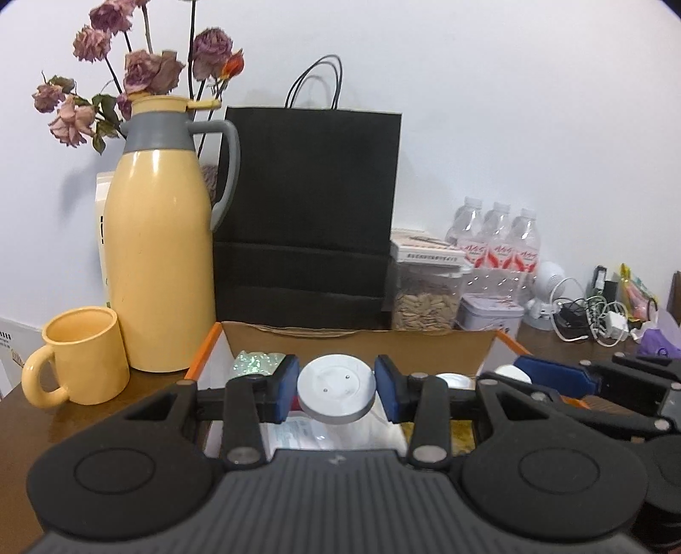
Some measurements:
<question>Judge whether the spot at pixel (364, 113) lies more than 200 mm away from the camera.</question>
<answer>Yep.</answer>
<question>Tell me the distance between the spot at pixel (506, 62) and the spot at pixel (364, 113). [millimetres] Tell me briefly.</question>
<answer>The distance from the spot at pixel (506, 62) to the spot at pixel (364, 113) is 372 mm.</answer>
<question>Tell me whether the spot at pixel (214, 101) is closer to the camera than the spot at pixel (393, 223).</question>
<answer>Yep.</answer>
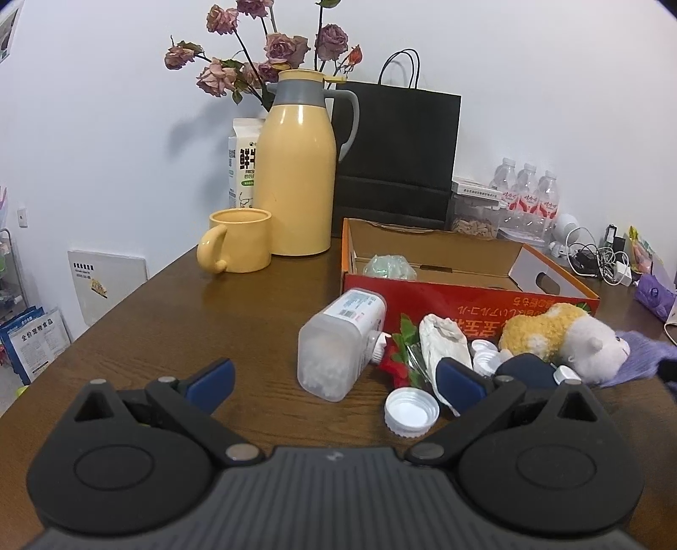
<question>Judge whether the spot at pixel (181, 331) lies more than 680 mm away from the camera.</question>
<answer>Nope.</answer>
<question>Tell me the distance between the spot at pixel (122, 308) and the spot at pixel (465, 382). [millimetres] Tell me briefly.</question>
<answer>The distance from the spot at pixel (122, 308) to the spot at pixel (465, 382) is 385 mm.</answer>
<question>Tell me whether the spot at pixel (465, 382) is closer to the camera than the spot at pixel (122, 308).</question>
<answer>Yep.</answer>
